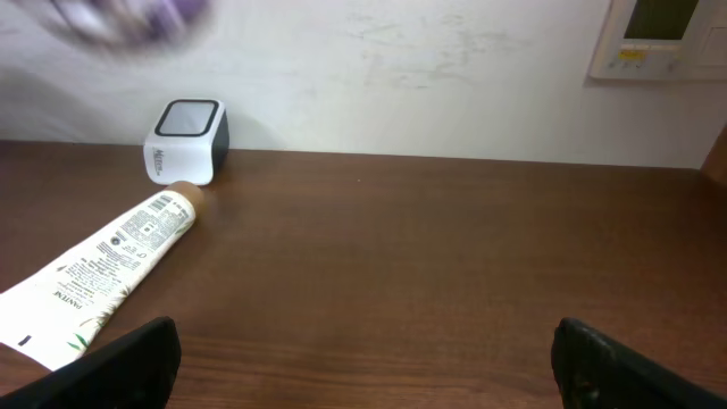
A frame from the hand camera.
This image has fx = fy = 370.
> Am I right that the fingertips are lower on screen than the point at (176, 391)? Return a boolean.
false
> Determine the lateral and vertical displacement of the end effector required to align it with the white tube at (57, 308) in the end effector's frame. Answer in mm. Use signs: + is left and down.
(226, 113)
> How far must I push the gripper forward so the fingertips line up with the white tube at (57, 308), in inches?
5.5
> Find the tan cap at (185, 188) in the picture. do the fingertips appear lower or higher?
lower
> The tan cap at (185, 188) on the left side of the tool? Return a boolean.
true
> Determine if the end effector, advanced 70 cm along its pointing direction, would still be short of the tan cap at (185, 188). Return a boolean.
false
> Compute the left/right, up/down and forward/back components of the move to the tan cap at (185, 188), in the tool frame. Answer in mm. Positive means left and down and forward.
(194, 81, 301)
